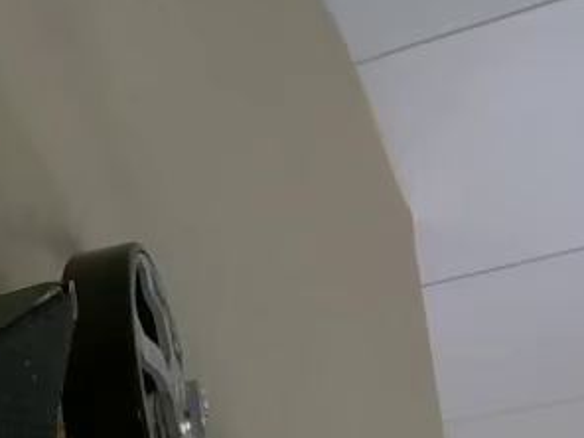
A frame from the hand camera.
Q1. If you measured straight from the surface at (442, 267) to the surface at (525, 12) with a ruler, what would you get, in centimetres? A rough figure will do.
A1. 29 centimetres

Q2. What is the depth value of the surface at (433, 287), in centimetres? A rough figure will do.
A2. 86 centimetres

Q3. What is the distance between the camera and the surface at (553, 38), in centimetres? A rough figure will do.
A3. 69 centimetres

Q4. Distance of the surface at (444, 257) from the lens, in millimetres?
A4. 842 millimetres

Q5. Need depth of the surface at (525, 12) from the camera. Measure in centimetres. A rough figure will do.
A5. 68 centimetres

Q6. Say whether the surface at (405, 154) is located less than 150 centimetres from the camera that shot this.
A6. Yes

